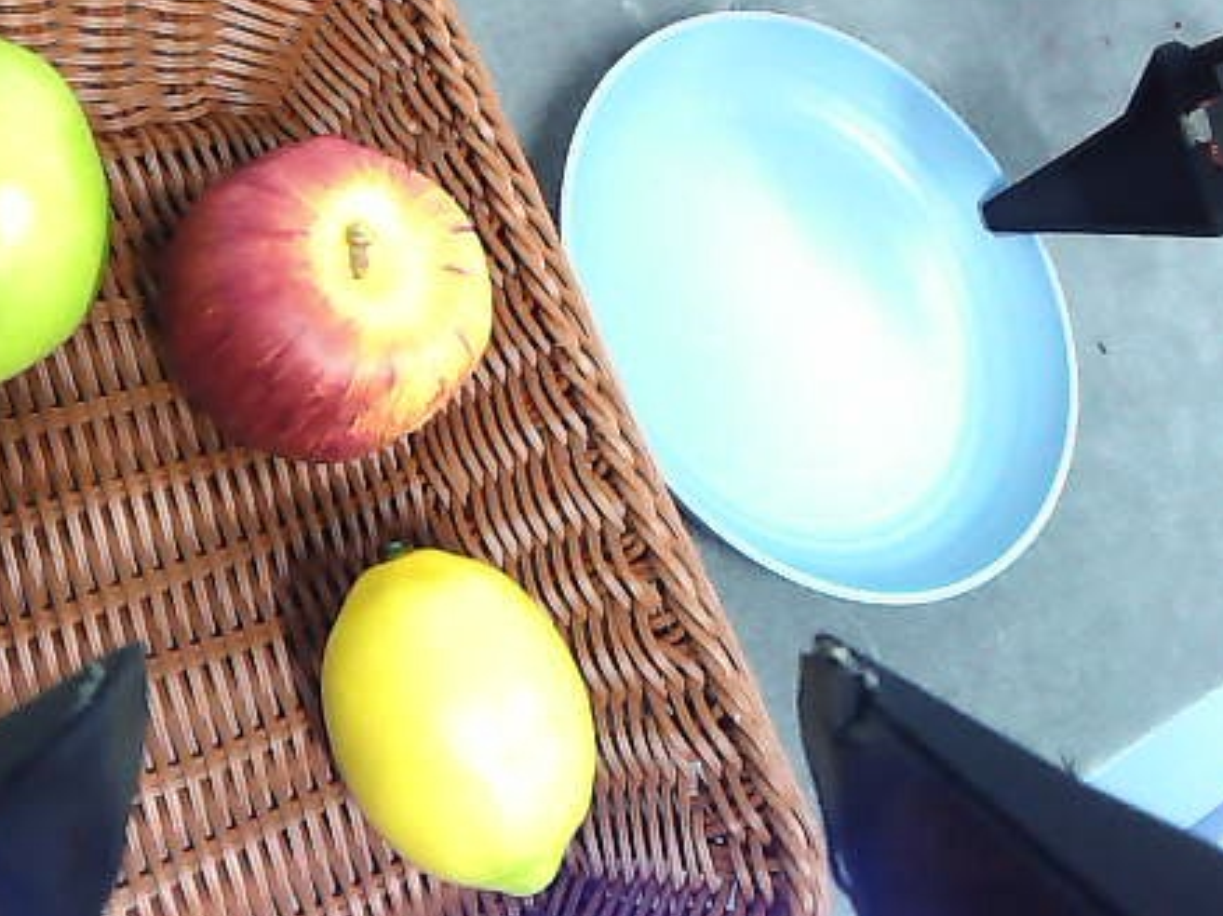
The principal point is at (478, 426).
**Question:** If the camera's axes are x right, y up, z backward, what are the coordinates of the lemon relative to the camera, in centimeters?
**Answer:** (-0.5, -6.2, -26.7)

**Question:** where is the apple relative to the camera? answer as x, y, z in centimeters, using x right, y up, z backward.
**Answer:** (-3.2, 2.7, -26.6)

